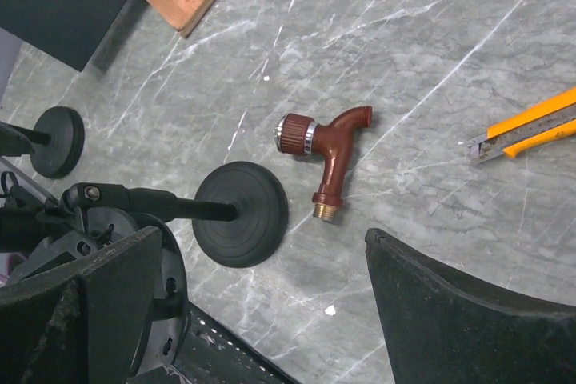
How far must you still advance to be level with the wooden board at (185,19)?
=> Around 34.9 cm to go.
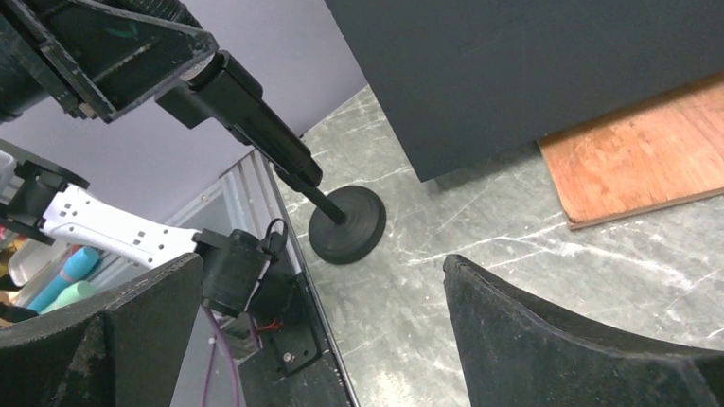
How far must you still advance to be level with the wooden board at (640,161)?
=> Around 20.3 cm to go.
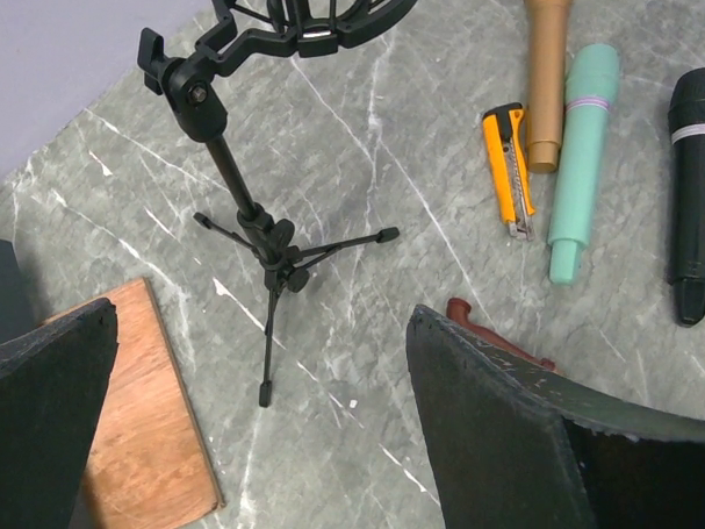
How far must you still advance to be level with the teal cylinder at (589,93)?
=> Around 32.2 cm to go.
